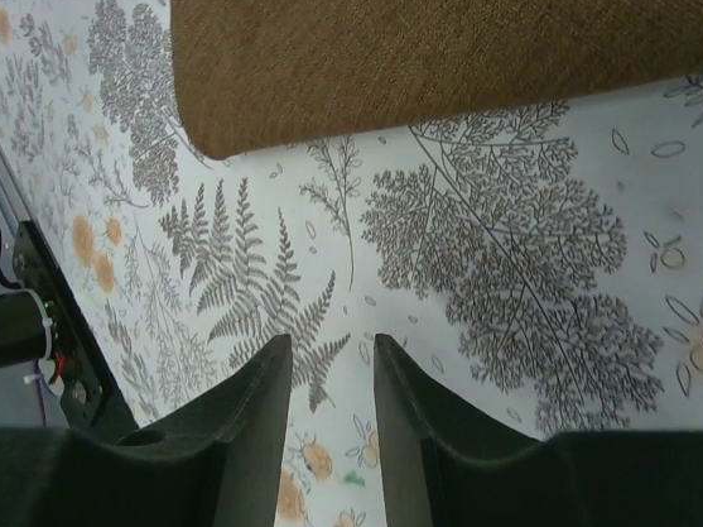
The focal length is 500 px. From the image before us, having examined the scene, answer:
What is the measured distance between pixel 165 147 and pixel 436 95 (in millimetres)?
190

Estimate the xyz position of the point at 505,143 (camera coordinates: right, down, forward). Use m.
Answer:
(0.050, -0.039, 0.164)

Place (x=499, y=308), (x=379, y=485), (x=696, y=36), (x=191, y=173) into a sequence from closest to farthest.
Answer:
(x=696, y=36)
(x=499, y=308)
(x=379, y=485)
(x=191, y=173)

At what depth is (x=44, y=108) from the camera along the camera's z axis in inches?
15.65

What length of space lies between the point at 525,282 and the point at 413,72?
0.253 ft

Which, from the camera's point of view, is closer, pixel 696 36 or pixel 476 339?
pixel 696 36

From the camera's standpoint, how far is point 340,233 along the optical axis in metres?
0.213

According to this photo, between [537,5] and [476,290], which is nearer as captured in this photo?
[537,5]

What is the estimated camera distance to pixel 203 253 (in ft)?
0.917

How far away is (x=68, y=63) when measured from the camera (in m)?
0.360

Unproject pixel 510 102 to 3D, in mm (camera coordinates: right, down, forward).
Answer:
(48, -48, 152)

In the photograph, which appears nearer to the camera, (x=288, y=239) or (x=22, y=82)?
(x=288, y=239)

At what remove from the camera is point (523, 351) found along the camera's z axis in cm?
16.7

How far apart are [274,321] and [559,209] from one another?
0.146m

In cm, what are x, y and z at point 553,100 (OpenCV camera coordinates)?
(5.8, -4.7, 14.6)

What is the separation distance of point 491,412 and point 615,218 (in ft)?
0.257

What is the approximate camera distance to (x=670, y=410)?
5.63 inches

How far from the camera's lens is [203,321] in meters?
0.288

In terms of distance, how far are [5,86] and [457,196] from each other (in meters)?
0.471

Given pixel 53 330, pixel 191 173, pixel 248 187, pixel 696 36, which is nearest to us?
pixel 696 36

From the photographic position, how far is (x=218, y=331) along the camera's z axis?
0.280 m

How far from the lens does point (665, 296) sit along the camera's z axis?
0.140 m

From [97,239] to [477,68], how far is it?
0.316 metres
